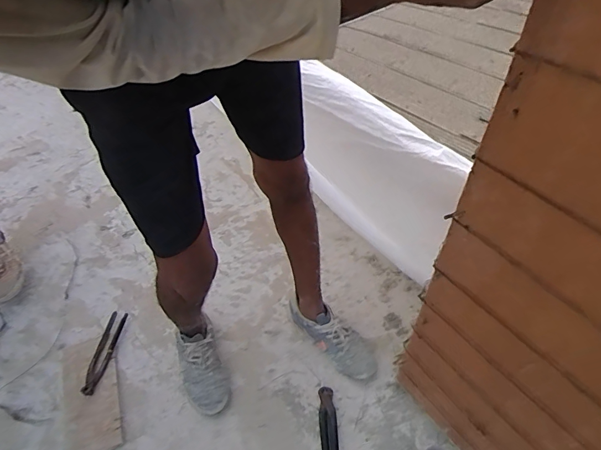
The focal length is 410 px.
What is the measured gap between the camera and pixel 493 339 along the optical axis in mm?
605

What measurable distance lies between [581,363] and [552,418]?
0.493 ft

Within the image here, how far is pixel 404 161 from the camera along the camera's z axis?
86.0cm

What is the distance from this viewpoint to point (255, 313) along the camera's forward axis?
3.700 ft

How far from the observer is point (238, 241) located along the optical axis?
1314 mm

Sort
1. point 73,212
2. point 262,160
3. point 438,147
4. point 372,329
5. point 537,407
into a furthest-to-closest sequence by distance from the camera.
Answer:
point 73,212, point 372,329, point 438,147, point 262,160, point 537,407

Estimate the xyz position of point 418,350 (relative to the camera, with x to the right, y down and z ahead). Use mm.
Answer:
(230, 244, 795)

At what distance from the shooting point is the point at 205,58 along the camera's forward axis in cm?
37.2

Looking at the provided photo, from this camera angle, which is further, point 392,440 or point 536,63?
point 392,440

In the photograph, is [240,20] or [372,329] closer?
[240,20]

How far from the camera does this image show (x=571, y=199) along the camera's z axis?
0.39 metres

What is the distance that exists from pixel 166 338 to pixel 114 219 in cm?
50.5

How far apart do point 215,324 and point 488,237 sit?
0.80m

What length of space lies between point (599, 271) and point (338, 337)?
0.65 m

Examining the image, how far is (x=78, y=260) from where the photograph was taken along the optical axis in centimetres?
128.4

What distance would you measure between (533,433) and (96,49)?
2.501 ft

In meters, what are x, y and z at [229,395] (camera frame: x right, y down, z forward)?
(-0.168, 0.406, 0.972)

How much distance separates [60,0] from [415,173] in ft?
2.30

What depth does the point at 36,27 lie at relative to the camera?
0.30m

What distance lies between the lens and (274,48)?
1.299ft

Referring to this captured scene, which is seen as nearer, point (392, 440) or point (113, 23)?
point (113, 23)

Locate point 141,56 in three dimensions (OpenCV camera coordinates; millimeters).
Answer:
(-141, -149, 362)

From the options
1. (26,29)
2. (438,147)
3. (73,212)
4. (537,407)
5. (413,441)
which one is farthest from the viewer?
(73,212)
